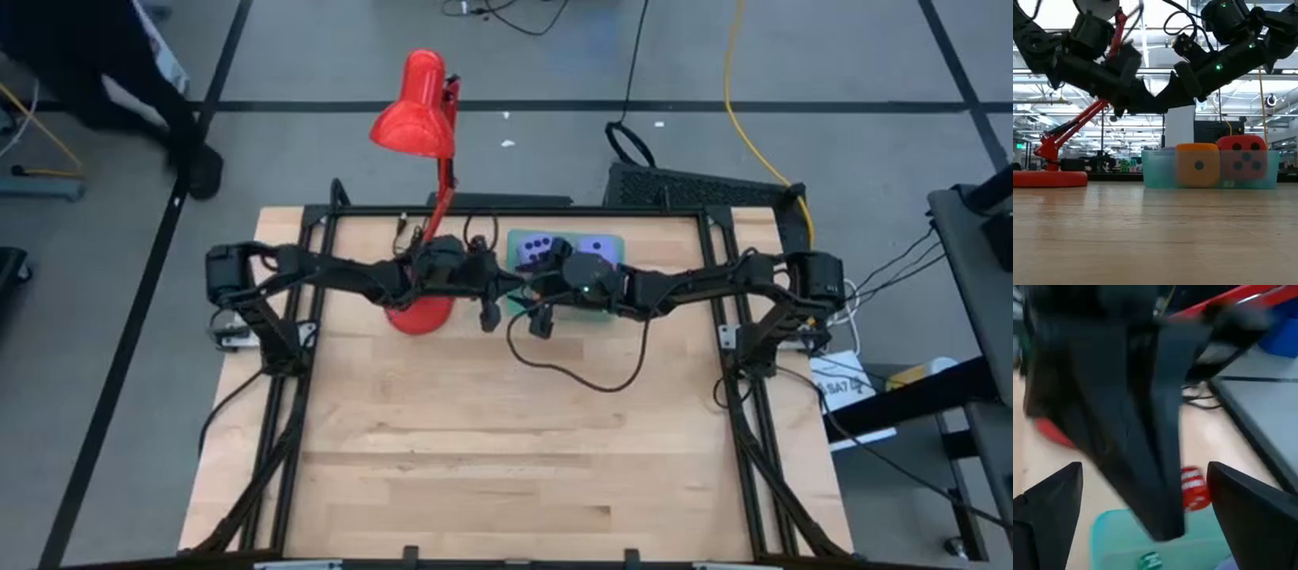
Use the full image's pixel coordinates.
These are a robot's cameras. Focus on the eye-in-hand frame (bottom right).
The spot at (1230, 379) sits 224.9 cm from the camera.
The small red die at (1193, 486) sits 10.8 cm from the camera.
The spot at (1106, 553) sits 22.0 cm from the camera.
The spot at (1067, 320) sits 8.9 cm from the camera.
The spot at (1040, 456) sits 26.6 cm from the camera.
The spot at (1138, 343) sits 10.2 cm from the camera.
